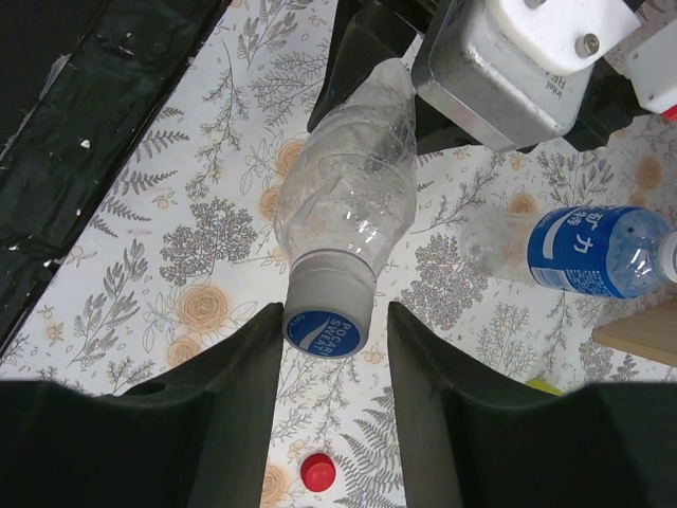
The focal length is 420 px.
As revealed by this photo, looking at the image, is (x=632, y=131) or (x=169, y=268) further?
(x=632, y=131)

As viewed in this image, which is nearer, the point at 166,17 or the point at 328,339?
the point at 328,339

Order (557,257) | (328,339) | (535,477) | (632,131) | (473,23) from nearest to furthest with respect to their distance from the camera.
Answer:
(535,477) < (473,23) < (328,339) < (557,257) < (632,131)

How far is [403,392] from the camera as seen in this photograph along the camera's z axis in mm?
114

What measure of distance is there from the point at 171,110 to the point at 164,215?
0.271ft

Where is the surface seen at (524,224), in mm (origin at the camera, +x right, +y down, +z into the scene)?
(149, -27, 334)

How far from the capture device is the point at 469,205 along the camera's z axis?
1.345ft

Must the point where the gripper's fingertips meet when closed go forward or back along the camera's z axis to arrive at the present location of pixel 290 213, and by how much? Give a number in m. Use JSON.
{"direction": "forward", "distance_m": 0.019}

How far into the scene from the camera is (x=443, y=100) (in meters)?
0.113

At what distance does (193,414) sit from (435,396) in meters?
0.042

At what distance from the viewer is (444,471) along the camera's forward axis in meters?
0.071

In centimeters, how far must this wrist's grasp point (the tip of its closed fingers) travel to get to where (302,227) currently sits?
3.6

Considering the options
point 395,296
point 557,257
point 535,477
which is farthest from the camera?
point 395,296

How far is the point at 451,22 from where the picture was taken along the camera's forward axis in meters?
0.104

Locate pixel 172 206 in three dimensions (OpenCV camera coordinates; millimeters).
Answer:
(-133, -41, 332)

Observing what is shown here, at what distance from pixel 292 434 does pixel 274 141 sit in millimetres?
260

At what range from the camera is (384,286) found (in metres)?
0.391

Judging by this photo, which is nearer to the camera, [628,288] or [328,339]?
[328,339]

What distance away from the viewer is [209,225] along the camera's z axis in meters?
0.341

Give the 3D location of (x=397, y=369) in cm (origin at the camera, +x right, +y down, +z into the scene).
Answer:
(1.7, 3.3, 12.4)

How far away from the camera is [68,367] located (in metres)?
0.319

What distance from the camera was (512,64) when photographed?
0.100m

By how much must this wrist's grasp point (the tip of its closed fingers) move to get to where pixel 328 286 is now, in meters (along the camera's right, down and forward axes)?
(-0.002, -0.010, -0.010)

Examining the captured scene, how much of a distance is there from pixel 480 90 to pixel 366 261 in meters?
0.073

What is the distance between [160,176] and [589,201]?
17.17 inches

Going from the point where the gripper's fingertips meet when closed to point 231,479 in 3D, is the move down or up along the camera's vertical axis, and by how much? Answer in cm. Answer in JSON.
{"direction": "down", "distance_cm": 2.5}

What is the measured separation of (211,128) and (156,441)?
0.323m
